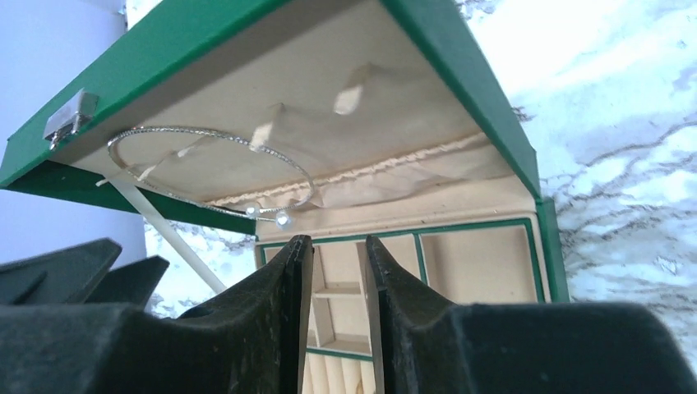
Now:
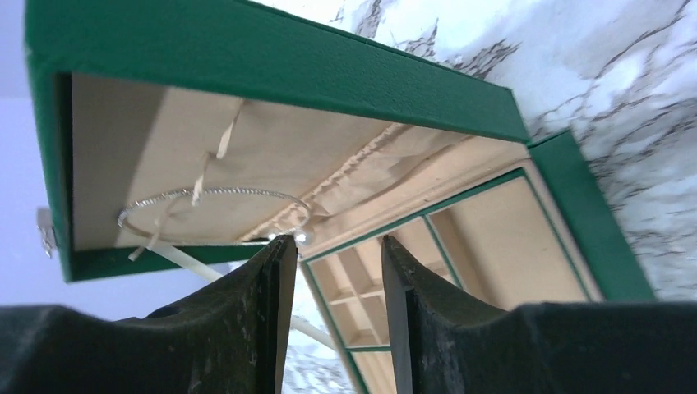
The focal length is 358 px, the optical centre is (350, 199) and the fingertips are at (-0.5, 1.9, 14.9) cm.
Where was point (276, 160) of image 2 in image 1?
[325, 140]
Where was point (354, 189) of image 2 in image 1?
[367, 189]
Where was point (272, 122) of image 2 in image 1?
[364, 99]
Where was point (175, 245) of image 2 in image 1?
[138, 185]
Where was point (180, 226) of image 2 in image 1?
[165, 168]
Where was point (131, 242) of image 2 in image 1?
[96, 167]
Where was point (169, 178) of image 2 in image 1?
[218, 114]
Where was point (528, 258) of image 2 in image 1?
[494, 298]
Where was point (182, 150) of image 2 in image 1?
[260, 91]
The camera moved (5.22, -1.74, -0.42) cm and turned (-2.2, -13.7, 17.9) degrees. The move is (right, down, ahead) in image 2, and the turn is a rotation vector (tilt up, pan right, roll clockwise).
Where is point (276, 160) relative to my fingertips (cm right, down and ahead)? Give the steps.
Same point in image 1: (325, 140)
Lens distortion: small
With the camera's turn undone = (325, 140) rotated by (2.2, 13.7, -17.9) degrees = (390, 123)
Disparity in x = 390 - 276 = 114 px
Pixels from centre = 390 - 350 = 40 px
Depth = (focal length · move right - pixels from centre · move ahead) / disparity = (358 · 5.22 - 40 · (-0.42)) / 114 = (1868.76 - (-16.8)) / 114 = 1885.56 / 114 = 16.5 cm
Right of the camera = (x - centre x) · depth / focal length = (276 - 350) · 16.5 / 358 = -3.4 cm
Down from the camera = (y - centre y) · depth / focal length = (160 - 199) · 16.5 / 358 = -1.8 cm
Offset = (right, down, depth) - fingertips = (-3.4, -1.8, 16.5) - (-0.5, 1.9, 14.9) = (-2.9, -3.7, 1.6) cm
Is that point where the fingertips would close? no
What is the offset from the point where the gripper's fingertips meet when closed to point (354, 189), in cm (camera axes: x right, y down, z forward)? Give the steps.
Same point in image 1: (367, 189)
Lens distortion: small
With the camera's turn undone = (367, 189) rotated by (2.2, 13.7, -17.9) degrees = (448, 156)
Disparity in x = 448 - 354 = 94 px
Pixels from centre = 448 - 350 = 98 px
Depth = (focal length · move right - pixels from centre · move ahead) / disparity = (358 · 5.22 - 98 · (-0.42)) / 94 = (1868.76 - (-41.16)) / 94 = 1909.92 / 94 = 20.3 cm
Right of the camera = (x - centre x) · depth / focal length = (354 - 350) · 20.3 / 358 = 0.2 cm
Down from the camera = (y - centre y) · depth / focal length = (189 - 199) · 20.3 / 358 = -0.6 cm
Offset = (right, down, depth) - fingertips = (0.2, -0.6, 20.3) - (-0.5, 1.9, 14.9) = (0.7, -2.5, 5.4) cm
Is that point where the fingertips would close? no
